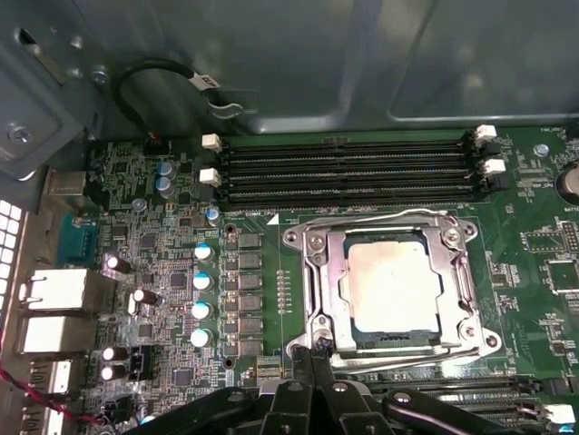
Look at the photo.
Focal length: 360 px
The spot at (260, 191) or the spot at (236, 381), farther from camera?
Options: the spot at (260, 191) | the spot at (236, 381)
the spot at (260, 191)
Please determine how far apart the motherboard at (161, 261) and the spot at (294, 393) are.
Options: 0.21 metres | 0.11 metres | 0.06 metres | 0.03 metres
0.11 metres
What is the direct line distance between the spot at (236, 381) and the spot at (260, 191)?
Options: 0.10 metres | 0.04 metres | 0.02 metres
0.10 metres
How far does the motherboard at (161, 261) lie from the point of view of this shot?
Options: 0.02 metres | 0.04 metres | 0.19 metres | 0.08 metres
0.19 metres
